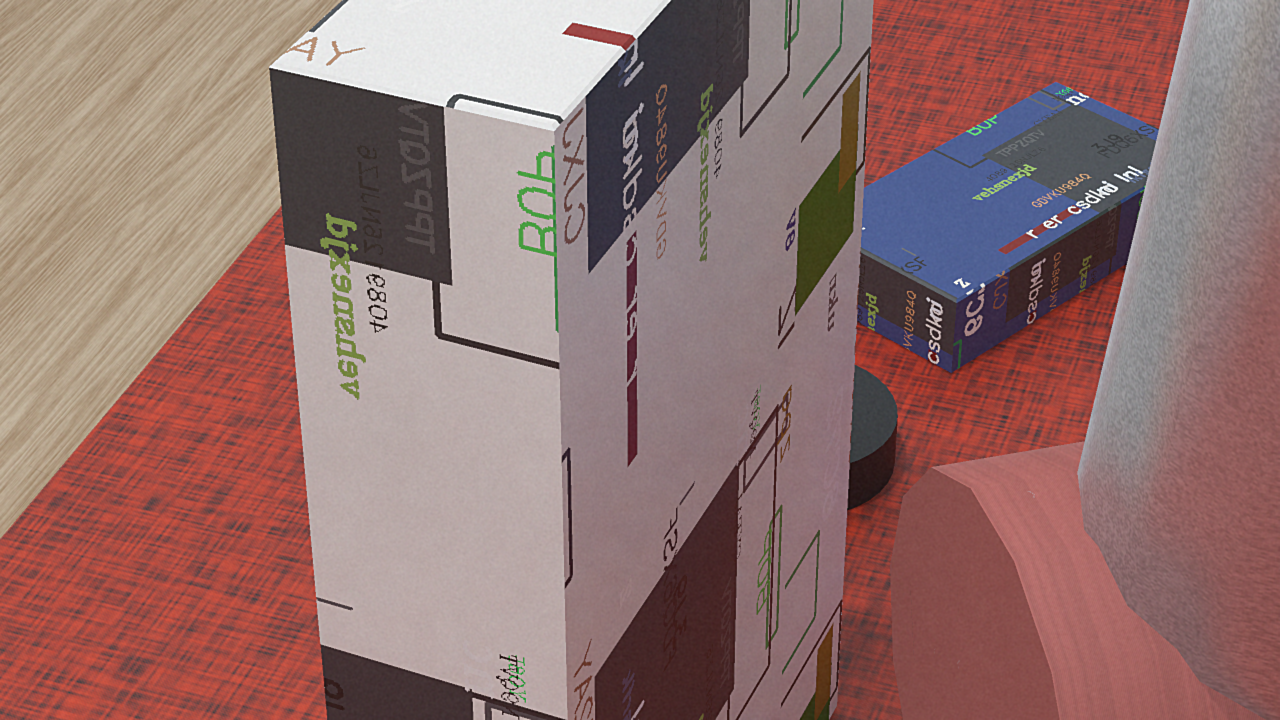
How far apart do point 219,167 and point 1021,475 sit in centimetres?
221.6

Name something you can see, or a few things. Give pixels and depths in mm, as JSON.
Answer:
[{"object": "box", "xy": [1001, 224], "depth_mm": 979}]

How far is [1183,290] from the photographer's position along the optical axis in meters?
0.463

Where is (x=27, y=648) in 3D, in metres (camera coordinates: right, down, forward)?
(-0.183, 0.086, 0.846)

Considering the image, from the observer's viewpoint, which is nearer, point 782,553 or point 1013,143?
point 782,553

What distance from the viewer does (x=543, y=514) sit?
1.874ft

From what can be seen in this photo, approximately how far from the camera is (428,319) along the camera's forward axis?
555 millimetres

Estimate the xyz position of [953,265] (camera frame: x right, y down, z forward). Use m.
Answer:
(0.106, -0.032, 0.958)

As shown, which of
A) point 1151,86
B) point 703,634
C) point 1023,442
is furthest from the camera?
point 1151,86

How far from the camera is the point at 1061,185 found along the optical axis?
100.0 cm

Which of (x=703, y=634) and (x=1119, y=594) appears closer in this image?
(x=1119, y=594)

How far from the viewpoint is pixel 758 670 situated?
0.734 m

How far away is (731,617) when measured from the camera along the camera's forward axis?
699mm

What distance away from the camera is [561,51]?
21.25 inches

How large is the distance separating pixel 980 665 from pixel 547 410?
0.097 m

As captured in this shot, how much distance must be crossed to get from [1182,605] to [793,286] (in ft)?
0.660

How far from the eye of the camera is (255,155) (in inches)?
106.67

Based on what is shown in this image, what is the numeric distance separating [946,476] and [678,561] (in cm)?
11.8
